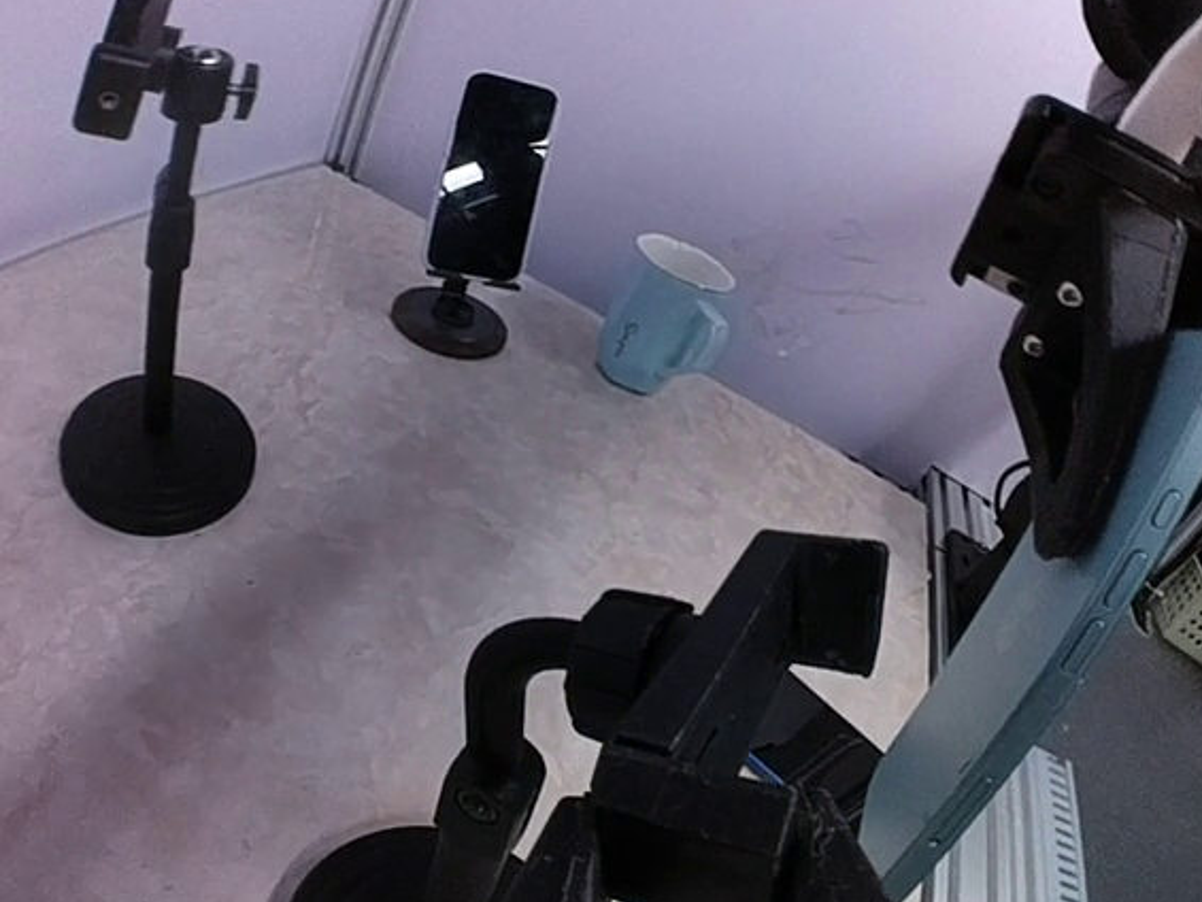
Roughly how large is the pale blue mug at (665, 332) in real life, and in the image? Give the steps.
Physical span ≈ 12.5 cm
Edge pixels: (642, 392), (697, 250)
Span in pixels = √((697 − 642)² + (392 − 250)²) = 152 px
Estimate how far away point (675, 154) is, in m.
0.678
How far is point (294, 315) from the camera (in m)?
0.483
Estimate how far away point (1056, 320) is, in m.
0.164
